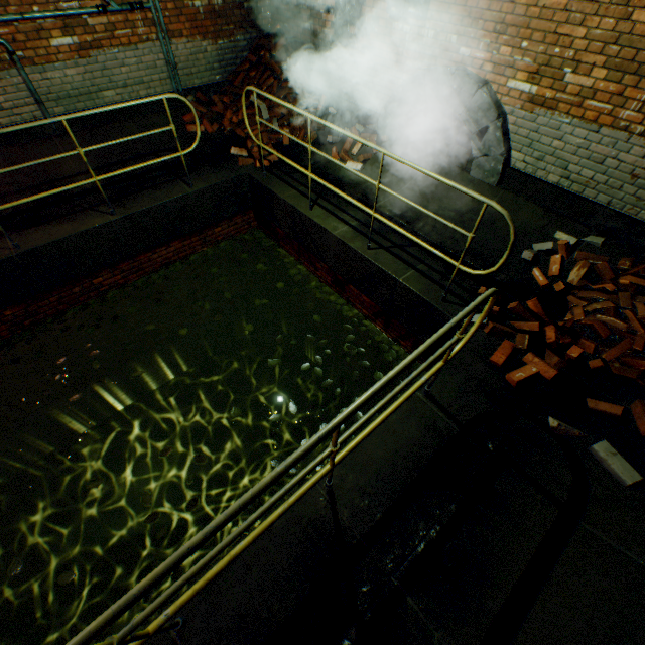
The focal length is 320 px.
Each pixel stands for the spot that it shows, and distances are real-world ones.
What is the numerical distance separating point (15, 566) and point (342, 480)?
3428 mm

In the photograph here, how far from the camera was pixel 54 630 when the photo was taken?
5.67 meters

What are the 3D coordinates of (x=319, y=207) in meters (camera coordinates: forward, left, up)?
(5.09, 0.04, 1.82)

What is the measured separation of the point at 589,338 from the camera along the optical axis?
3287 mm

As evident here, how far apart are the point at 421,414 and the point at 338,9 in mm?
6527

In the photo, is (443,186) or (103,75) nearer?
(443,186)

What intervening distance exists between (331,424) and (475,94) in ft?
16.0

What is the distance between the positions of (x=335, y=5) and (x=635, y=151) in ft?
16.5

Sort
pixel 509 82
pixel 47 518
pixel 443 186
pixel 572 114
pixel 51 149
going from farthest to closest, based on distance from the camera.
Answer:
pixel 47 518 > pixel 51 149 > pixel 443 186 > pixel 509 82 > pixel 572 114

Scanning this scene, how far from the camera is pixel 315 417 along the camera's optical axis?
7.84 m

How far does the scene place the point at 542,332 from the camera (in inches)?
142

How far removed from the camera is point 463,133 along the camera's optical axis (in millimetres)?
4812

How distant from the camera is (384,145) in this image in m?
5.62

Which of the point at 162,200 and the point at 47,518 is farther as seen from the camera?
the point at 47,518

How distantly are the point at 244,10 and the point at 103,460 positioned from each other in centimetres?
966

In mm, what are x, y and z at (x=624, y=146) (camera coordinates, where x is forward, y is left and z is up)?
(3592, -3362, 1959)

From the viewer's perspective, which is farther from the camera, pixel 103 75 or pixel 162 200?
pixel 103 75

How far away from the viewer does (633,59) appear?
3.23m

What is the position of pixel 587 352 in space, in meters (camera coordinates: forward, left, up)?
(3.32, -2.72, -0.31)

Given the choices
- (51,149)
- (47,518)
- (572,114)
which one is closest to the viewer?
(572,114)

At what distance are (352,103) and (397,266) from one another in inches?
151

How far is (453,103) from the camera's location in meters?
4.54

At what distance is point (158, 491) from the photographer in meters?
7.05
